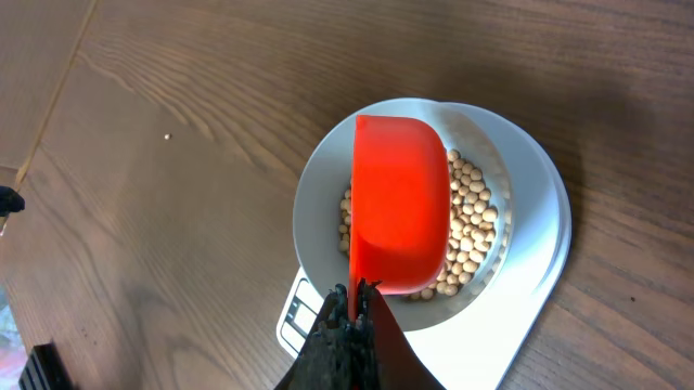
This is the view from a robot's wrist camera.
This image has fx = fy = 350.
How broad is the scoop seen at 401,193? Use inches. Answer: I'd say 1.3 inches.
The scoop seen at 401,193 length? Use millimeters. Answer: I'd say 62 millimeters.
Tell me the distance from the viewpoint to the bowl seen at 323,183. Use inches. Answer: The bowl seen at 323,183 sits about 8.7 inches away.
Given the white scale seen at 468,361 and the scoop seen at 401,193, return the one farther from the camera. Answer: Farther: the white scale
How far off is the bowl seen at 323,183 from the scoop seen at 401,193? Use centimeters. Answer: Looks like 11.1 centimeters.
